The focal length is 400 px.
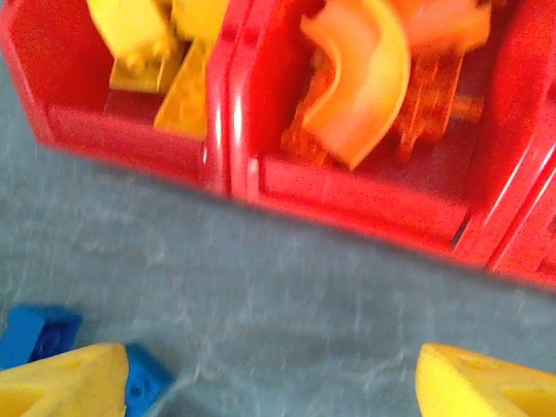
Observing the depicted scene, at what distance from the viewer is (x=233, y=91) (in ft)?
0.529

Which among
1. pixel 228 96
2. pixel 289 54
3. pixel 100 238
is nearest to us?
pixel 228 96

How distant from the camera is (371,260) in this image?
0.694ft

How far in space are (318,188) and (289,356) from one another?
0.090m

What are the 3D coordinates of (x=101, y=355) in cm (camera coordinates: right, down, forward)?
(-3.6, 3.0, 8.1)

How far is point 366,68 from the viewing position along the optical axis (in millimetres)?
180

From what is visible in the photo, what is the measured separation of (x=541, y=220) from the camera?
0.491ft

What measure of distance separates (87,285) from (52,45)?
13.3 cm

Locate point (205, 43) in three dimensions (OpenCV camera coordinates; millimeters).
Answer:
(-41, -93, 228)

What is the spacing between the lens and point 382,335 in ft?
0.666

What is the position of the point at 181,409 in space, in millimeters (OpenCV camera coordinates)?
(-52, 107, 211)

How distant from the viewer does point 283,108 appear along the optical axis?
20.1cm

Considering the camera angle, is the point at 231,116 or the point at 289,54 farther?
the point at 289,54

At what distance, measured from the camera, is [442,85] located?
19.8 centimetres

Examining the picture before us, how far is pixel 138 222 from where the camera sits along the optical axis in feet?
0.781

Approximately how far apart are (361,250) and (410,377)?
66 mm

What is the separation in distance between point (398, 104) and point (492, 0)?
3.40 inches

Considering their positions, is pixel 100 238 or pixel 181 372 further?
pixel 100 238

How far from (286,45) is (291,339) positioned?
0.144 meters

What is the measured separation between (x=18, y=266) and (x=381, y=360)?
0.221 m

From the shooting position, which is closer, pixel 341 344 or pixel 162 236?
pixel 341 344

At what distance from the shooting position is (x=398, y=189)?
170 millimetres

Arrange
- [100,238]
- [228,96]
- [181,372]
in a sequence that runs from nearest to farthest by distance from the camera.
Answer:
1. [228,96]
2. [181,372]
3. [100,238]
